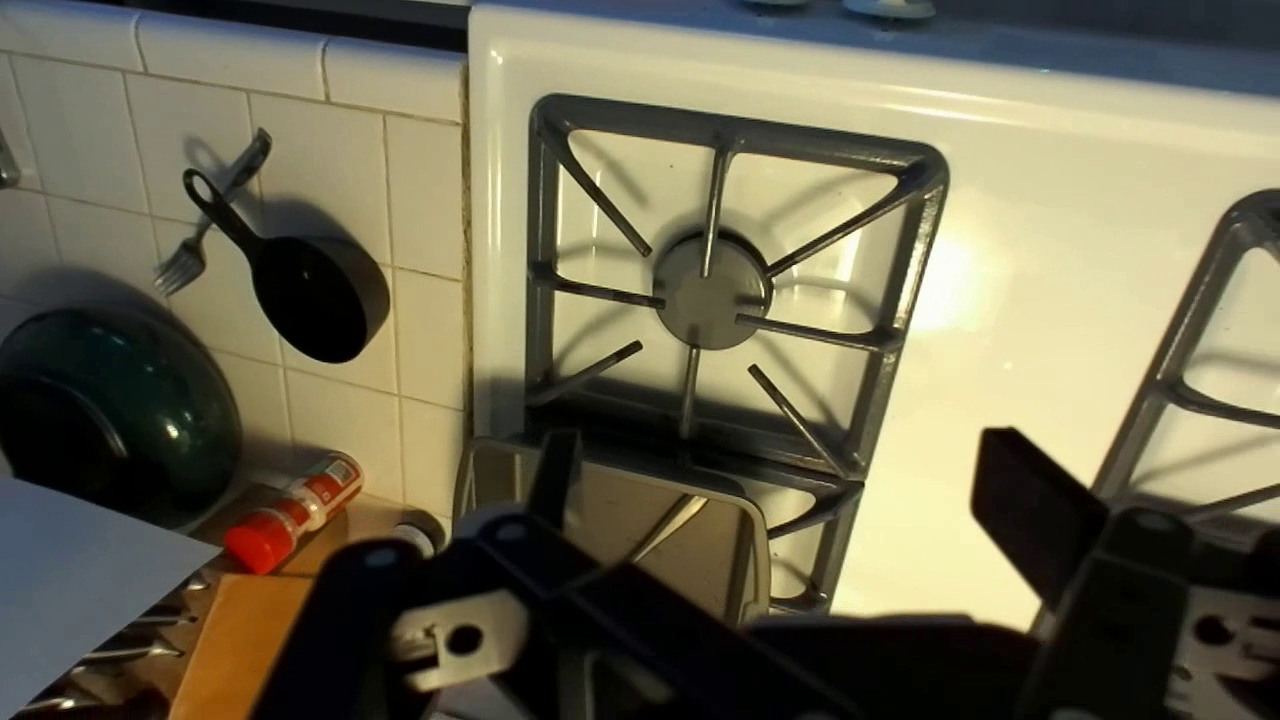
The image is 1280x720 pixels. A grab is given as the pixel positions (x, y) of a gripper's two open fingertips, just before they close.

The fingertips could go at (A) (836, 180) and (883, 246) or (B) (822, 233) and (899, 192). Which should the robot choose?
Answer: A

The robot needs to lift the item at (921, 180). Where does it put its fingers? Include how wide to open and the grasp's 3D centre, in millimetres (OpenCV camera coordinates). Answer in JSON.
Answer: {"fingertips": [[835, 201], [856, 242]], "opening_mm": 30, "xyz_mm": [124, -88, 453]}

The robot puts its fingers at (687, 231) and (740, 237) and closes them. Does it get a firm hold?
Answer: Yes

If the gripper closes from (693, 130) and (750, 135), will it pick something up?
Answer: No

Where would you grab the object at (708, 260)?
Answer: [[694, 214], [738, 222]]

